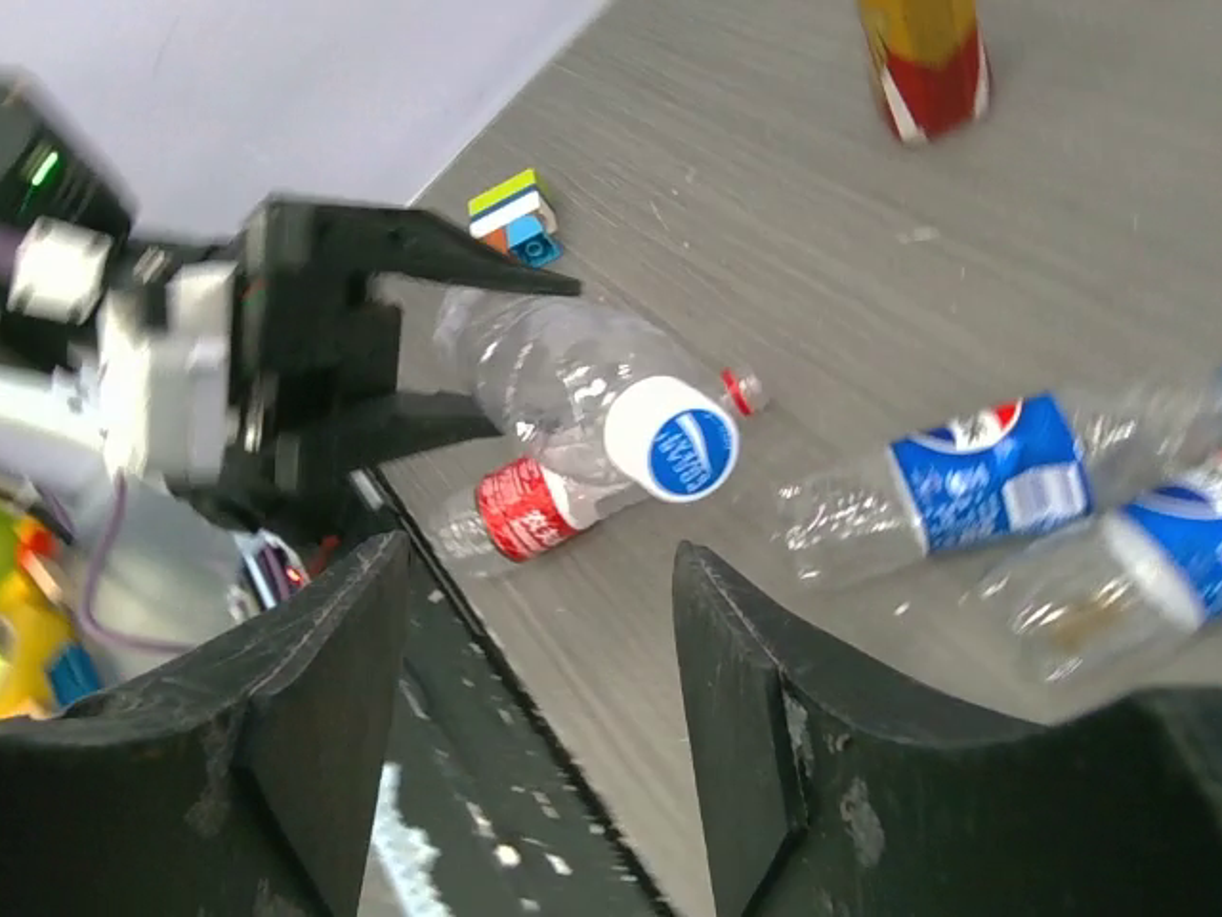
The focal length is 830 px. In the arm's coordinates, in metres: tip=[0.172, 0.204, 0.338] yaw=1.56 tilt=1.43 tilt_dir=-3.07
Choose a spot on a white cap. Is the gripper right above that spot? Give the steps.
White cap: pixel (669, 425)
Going straight down, the gripper lands at: (864, 798)
Offset right in the image ≈ 0.008 m, after correcting for the viewing angle (in raw pixels, the point is left of the landing spot)
Offset up in the image ≈ 0.056 m
Image right, in the arm's axes = (cos(yaw), sin(yaw)) = (cos(1.56), sin(1.56)) = (0.011, 1.000)
Image up, in the arm's axes = (-sin(yaw), cos(yaw)) = (-1.000, 0.011)
Move = offset right * image right + offset up * image up = 0.008 * (0.011, 1.000) + 0.056 * (-1.000, 0.011) = (-0.056, 0.009) m
Goal = tip + move = (0.172, 0.204) + (-0.056, 0.009) = (0.116, 0.213) m
Distance to move = sqrt((-0.056)^2 + 0.009^2) = 0.057 m
Lined up (within 0.02 m)? 0.057 >= 0.02, so no
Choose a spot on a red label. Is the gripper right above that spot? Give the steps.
Red label: pixel (527, 526)
Going straight down, the gripper lands at: (864, 798)
Offset right in the image ≈ -0.162 m
Offset up in the image ≈ 0.159 m
Image right, in the arm's axes = (cos(yaw), sin(yaw)) = (cos(1.56), sin(1.56)) = (0.011, 1.000)
Image up, in the arm's axes = (-sin(yaw), cos(yaw)) = (-1.000, 0.011)
Move = offset right * image right + offset up * image up = -0.162 * (0.011, 1.000) + 0.159 * (-1.000, 0.011) = (-0.161, -0.160) m
Goal = tip + move = (0.172, 0.204) + (-0.161, -0.160) = (0.011, 0.044) m
Distance to move = sqrt((-0.161)^2 + (-0.160)^2) = 0.227 m
Lined up (within 0.02 m)? 0.227 >= 0.02, so no
